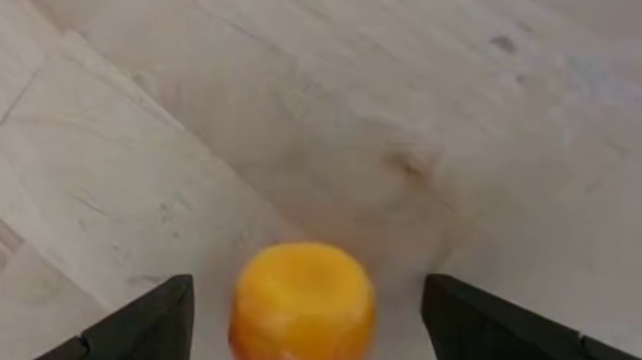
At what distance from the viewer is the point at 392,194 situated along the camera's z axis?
121 millimetres

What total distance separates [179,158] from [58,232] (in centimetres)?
3.8

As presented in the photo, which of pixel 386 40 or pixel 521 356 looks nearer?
pixel 521 356

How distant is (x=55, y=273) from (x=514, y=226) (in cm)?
11.7

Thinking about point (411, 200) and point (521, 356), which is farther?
point (411, 200)

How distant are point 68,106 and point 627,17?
0.132m

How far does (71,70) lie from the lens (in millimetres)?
114

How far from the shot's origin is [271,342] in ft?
0.304

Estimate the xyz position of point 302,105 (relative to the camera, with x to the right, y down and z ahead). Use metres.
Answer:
(-0.005, -0.018, 0.118)

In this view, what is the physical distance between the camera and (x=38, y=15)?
0.112 meters

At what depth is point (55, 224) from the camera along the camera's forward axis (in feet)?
0.384

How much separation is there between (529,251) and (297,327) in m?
0.064

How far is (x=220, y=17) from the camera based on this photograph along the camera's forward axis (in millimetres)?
115

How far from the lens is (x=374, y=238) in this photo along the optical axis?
0.399ft

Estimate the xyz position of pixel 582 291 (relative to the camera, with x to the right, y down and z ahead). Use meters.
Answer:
(0.064, 0.028, 0.126)

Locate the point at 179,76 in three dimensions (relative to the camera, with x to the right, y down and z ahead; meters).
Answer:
(-0.034, -0.025, 0.115)

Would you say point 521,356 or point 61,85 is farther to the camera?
point 61,85

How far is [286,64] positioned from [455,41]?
0.039 metres

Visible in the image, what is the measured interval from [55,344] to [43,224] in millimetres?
33

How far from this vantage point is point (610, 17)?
120 mm

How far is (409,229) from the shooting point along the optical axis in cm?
12.2
